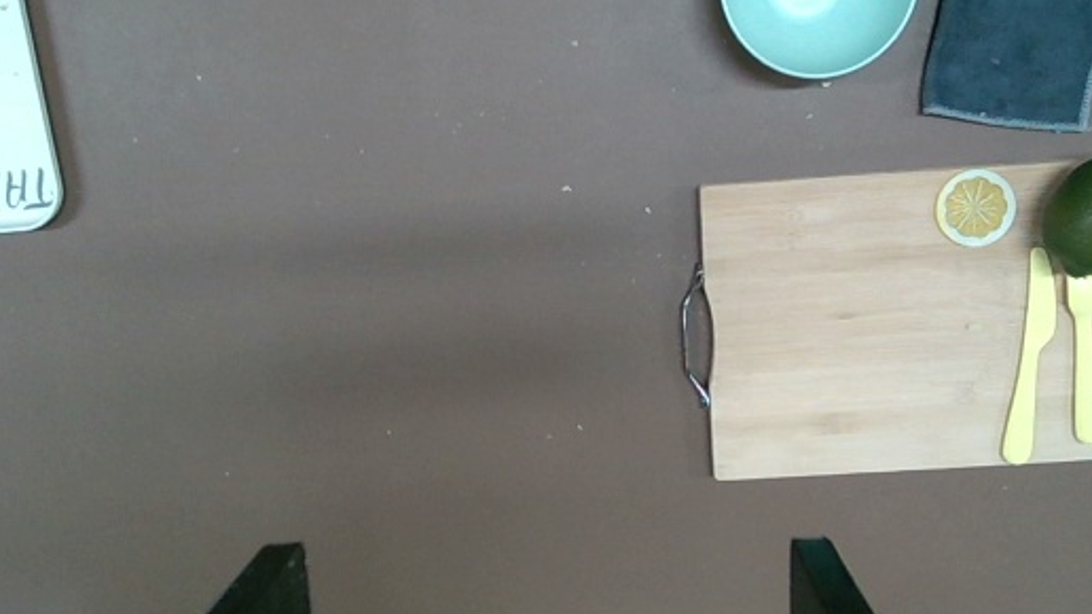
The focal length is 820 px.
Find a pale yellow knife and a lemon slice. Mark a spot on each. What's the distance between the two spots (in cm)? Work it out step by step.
Pale yellow knife: pixel (1040, 314), depth ≈ 62.3 cm
Lemon slice: pixel (974, 208), depth ≈ 61.0 cm
Offset in the image plane ≈ 9.8 cm
Depth offset = 62.3 - 61.0 = 1.3 cm
Straight-line distance = sqrt(offset in the image plane^2 + depth offset^2) = sqrt(9.8^2 + 1.3^2) = 9.9 cm
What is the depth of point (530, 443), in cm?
66.3
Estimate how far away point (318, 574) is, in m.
0.690
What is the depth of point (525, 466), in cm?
66.7
